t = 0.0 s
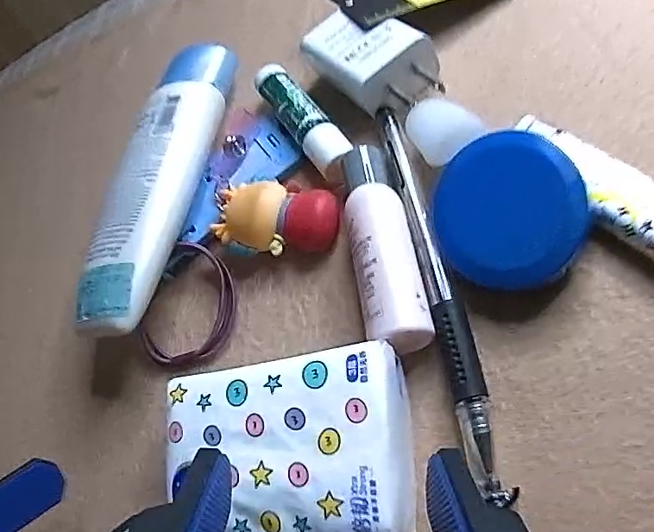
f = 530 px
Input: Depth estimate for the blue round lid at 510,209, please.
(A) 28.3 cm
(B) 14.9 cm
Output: B
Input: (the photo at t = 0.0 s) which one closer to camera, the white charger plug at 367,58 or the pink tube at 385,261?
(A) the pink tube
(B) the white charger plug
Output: A
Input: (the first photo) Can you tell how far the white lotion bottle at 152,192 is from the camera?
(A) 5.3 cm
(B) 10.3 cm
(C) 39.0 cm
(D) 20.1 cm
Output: D
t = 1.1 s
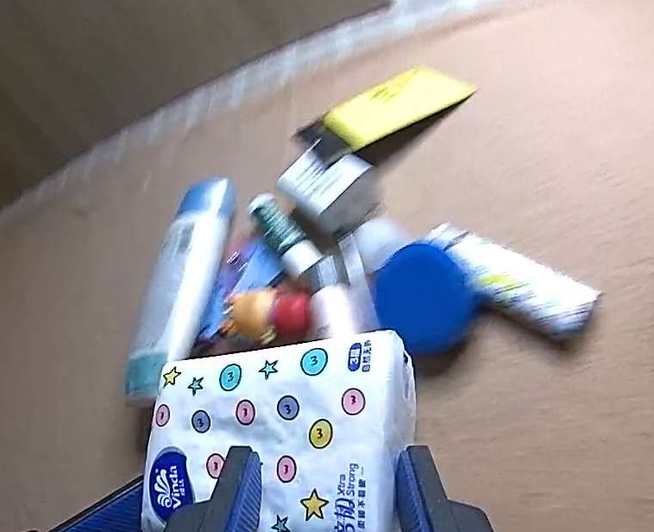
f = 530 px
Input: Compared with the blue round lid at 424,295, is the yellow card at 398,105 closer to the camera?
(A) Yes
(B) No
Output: B
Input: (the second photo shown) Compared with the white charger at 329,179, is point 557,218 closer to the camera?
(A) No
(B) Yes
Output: B
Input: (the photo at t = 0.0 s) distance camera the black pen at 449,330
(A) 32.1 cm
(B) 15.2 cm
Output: B
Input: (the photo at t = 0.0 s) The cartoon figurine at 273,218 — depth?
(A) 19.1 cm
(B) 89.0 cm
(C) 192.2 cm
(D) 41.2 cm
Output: A
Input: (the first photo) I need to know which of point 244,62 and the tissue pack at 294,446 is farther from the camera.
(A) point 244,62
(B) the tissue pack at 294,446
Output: A
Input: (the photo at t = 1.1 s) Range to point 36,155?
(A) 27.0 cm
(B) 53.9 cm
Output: B
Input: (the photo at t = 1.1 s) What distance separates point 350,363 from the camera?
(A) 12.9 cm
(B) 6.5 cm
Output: A
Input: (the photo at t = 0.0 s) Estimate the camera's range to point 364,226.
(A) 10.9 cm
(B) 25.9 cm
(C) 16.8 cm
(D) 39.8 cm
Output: C
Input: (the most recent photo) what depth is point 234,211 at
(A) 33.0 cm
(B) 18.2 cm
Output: A
